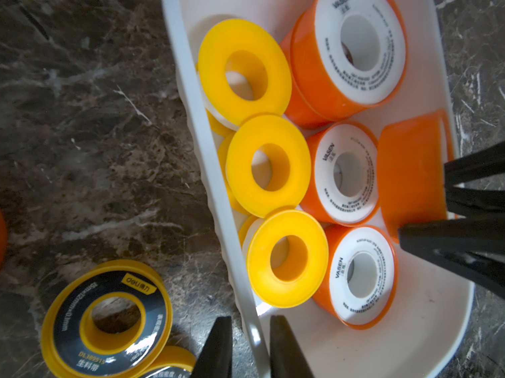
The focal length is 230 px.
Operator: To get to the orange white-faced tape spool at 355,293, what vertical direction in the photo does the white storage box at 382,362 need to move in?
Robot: up
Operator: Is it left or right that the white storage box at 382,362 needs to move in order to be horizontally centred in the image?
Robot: left
